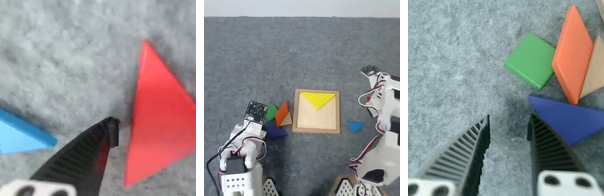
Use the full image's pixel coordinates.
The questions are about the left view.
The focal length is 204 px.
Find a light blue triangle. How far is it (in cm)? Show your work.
Pixel: (14, 130)
Endpoints: (3, 152), (22, 118)
Size in pixels = sqrt((22 - 3)^2 + (152 - 118)^2) = 39 px
True size ≈ 2.4 cm
Depth = focal length * true size / size in pixels = 204 * 2.4 / 39 = 12.6 cm
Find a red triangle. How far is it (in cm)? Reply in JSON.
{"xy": [163, 110], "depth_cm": 11.1}
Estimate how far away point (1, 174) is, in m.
0.146
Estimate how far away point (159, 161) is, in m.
0.127
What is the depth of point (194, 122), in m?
0.114
